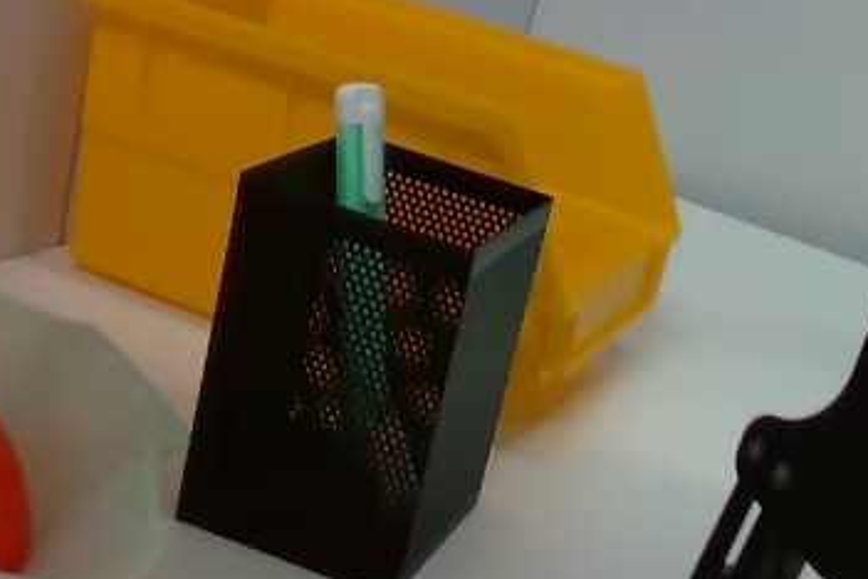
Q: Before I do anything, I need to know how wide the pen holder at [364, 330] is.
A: Approximately 9.4 cm
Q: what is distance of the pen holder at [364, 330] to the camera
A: Approximately 41.9 cm
